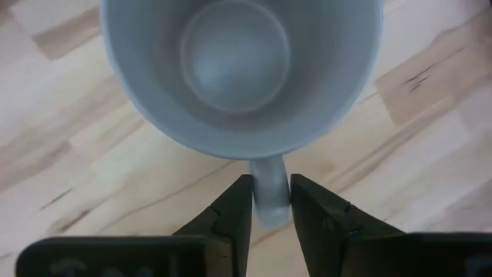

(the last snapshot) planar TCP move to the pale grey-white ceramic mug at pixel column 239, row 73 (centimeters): left by 1.5; up by 3.9
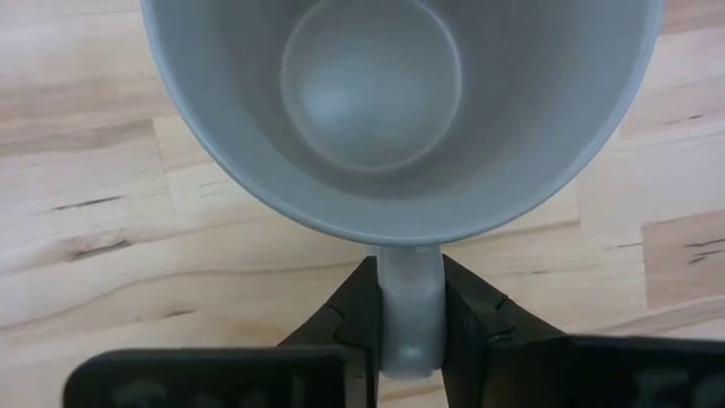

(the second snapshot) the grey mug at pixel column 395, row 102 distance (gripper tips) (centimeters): 6.8
